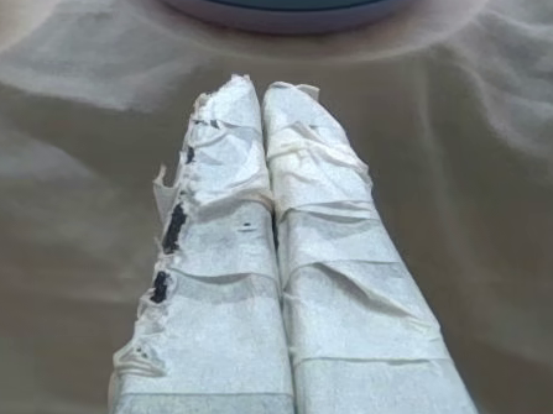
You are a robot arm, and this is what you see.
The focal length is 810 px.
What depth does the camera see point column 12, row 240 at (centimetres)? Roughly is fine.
Point column 12, row 240 sits about 40 centimetres away.
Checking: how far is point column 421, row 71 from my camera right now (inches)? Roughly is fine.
Roughly 17 inches from the viewpoint.
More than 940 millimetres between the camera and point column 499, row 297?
no
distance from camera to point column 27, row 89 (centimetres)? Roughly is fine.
It's 40 centimetres away.
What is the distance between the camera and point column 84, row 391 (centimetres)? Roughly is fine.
It's 46 centimetres away.
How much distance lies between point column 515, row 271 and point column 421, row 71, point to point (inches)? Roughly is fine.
It comes to 5 inches.
